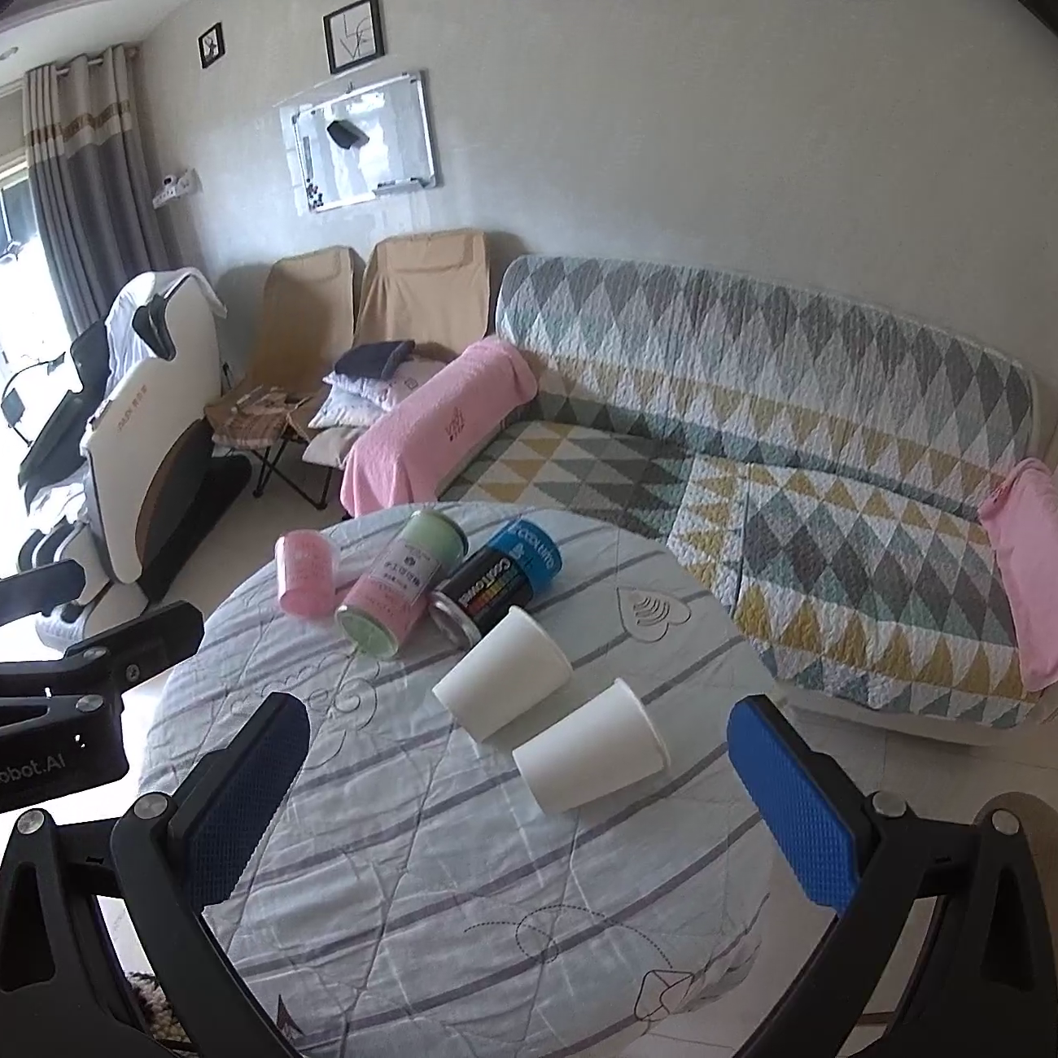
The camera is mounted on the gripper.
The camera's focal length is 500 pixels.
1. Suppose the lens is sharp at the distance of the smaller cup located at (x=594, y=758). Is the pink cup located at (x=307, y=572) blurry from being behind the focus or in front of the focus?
behind the focus
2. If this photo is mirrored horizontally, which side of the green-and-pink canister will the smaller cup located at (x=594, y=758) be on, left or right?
left
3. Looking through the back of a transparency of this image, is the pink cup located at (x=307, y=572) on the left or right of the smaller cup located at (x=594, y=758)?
right
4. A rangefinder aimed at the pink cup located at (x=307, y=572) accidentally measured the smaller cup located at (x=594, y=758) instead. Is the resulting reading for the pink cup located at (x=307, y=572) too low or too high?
too low
